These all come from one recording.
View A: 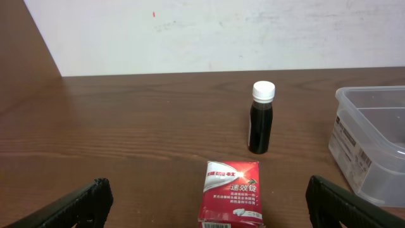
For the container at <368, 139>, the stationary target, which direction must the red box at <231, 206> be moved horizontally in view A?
right
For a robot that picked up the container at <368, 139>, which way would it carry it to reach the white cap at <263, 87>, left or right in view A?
left
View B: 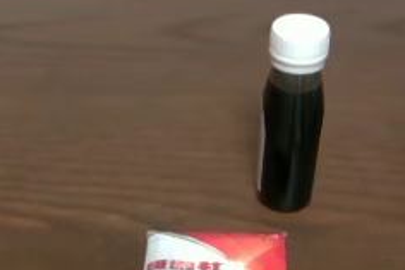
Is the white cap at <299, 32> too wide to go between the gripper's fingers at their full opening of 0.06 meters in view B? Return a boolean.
False
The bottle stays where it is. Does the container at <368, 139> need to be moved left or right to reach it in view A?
left
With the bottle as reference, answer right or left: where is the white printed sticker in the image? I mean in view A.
right
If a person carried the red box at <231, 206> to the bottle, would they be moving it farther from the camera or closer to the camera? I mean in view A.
farther
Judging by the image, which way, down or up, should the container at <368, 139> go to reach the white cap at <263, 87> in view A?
up
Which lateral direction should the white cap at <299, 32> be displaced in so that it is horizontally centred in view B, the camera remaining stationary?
left
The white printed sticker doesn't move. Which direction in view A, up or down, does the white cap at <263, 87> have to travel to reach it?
down
